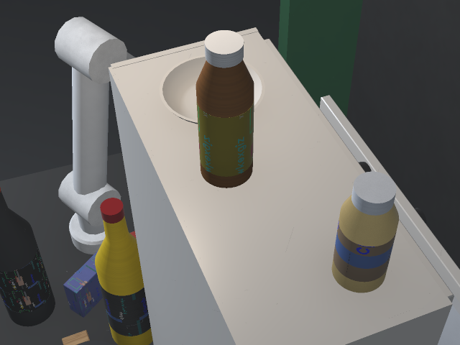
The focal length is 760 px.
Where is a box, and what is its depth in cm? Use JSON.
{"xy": [83, 288], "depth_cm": 118.1}
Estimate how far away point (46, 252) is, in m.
1.312
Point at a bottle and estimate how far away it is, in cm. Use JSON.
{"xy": [225, 112], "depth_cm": 59.8}
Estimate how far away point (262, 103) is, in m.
0.739
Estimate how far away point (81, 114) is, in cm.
112.7
